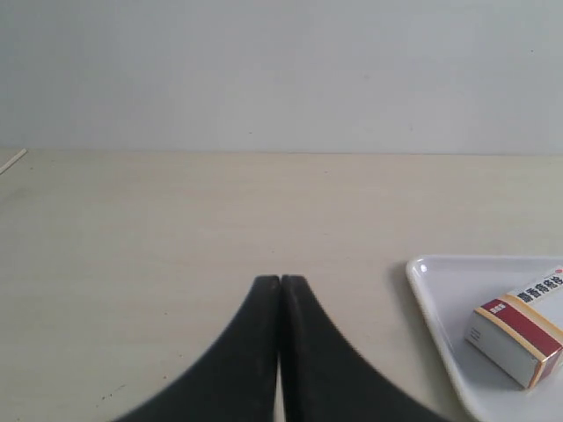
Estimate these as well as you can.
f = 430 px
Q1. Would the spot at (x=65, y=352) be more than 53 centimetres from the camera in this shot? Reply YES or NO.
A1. NO

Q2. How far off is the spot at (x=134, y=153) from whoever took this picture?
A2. Its depth is about 69.2 centimetres.

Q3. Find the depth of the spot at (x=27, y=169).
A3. It's 63.6 centimetres away.

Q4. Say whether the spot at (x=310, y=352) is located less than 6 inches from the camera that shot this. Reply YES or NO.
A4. YES

